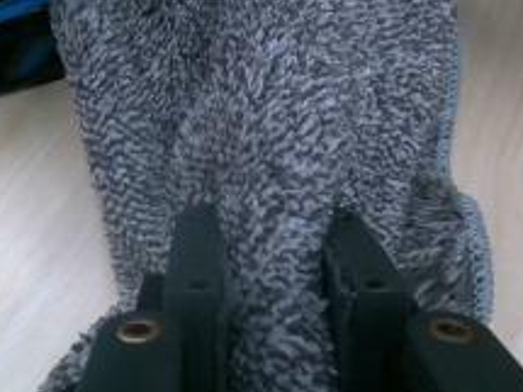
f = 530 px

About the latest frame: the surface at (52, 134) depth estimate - 5.8 inches
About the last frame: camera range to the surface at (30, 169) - 5.6 inches
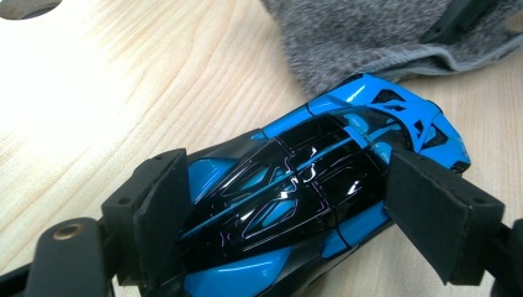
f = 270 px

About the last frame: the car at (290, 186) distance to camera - 3.9 inches
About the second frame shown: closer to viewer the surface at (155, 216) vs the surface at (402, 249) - the surface at (155, 216)
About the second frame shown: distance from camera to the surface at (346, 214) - 3.9 inches
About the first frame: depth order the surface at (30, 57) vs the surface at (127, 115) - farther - the surface at (30, 57)
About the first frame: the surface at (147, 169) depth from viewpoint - 4.3 inches
